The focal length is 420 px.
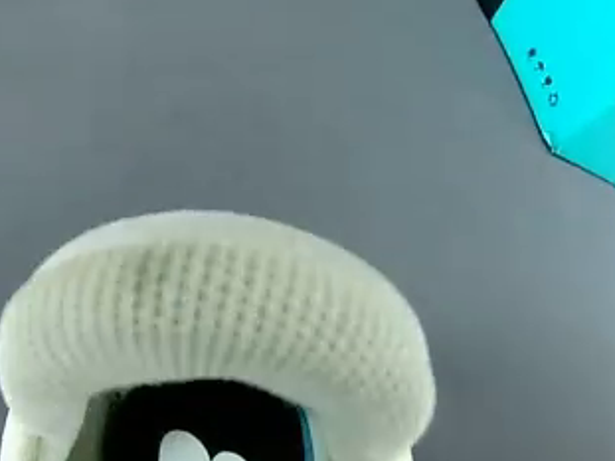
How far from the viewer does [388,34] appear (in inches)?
9.25

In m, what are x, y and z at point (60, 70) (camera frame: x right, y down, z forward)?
(-0.111, -0.083, 0.163)

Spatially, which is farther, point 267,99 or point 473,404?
point 267,99

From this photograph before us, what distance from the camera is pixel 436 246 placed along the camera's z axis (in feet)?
0.594

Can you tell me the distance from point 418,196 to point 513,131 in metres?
0.106

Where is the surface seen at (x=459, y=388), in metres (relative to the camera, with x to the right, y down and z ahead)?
(0.066, 0.063, 0.159)

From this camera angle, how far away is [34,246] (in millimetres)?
130

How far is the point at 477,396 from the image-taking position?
160 mm

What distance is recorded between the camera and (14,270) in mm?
124

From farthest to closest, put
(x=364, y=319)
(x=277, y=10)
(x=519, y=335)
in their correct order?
(x=277, y=10) → (x=519, y=335) → (x=364, y=319)

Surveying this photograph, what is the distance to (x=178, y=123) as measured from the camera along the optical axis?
0.167 m

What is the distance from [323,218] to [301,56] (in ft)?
0.306

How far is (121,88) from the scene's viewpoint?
16.7cm

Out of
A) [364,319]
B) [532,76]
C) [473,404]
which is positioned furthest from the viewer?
[532,76]

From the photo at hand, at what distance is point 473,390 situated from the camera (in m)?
0.161

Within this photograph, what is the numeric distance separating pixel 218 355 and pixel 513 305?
17.3 cm

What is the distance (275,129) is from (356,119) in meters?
0.042

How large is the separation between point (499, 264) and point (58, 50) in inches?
9.40

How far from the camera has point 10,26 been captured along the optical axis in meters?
0.166

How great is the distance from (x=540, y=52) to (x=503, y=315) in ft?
0.627

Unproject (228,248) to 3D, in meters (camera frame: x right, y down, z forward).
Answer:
(-0.010, 0.002, 0.053)

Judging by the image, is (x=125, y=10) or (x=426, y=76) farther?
(x=426, y=76)

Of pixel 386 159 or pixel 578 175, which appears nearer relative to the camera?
pixel 386 159
